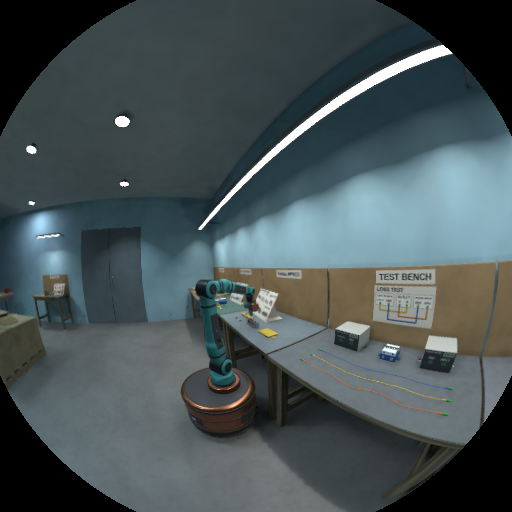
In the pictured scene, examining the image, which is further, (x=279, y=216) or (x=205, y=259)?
(x=205, y=259)

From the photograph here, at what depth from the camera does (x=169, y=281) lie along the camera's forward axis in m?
3.843

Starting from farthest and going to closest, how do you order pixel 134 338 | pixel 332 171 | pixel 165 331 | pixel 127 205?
pixel 127 205 > pixel 165 331 > pixel 134 338 > pixel 332 171

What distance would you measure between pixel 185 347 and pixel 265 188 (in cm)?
275.0

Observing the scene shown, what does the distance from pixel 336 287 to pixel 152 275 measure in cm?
401.1

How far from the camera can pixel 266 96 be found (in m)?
1.307

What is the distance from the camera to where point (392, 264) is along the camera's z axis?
31.53 inches

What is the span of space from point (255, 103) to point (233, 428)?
3086 millimetres

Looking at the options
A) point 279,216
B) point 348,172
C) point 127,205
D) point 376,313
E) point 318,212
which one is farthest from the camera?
point 127,205

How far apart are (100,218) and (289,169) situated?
451.2 cm

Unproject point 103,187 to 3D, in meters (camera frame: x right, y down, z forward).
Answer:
(-3.396, -1.526, 2.489)

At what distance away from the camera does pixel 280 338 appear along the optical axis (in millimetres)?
1164

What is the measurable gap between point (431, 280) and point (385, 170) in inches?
28.11

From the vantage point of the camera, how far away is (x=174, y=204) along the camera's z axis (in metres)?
3.979

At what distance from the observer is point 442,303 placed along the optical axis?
0.481 metres

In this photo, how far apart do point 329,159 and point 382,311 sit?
119.8 centimetres

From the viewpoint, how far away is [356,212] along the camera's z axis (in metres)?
1.012

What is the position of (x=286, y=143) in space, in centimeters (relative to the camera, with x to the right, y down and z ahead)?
(23.0, -84.7, 107.6)

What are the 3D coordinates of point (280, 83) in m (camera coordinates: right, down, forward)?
(0.255, -1.795, 1.106)

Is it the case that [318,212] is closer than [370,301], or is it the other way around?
[370,301]

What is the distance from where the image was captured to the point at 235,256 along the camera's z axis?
117.07 inches

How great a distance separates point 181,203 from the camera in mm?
4070

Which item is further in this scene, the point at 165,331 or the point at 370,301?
the point at 165,331
